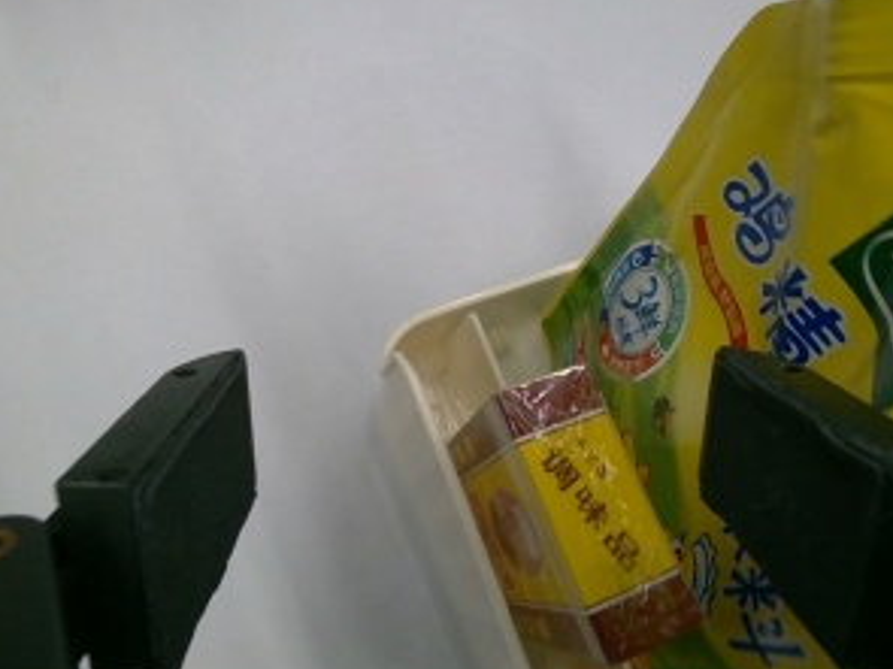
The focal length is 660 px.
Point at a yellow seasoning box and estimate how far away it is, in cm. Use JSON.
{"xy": [600, 603], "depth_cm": 13.3}
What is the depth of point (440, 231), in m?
0.30
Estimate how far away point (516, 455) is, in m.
0.14
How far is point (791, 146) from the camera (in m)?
0.13
